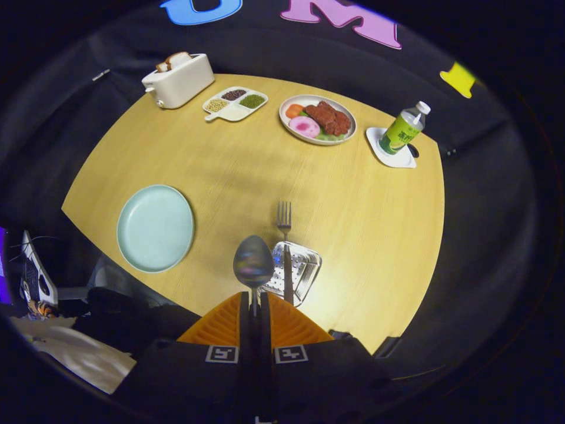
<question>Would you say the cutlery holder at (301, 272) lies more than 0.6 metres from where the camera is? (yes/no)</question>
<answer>No</answer>
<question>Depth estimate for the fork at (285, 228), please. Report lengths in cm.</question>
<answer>About 37.0 centimetres</answer>
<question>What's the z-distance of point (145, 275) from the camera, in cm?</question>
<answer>About 32.1 centimetres</answer>
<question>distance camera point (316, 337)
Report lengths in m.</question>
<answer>About 0.078 metres</answer>
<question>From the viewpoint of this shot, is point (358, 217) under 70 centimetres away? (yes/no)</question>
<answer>Yes</answer>
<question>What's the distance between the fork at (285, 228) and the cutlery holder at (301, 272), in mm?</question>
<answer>About 101 millimetres</answer>
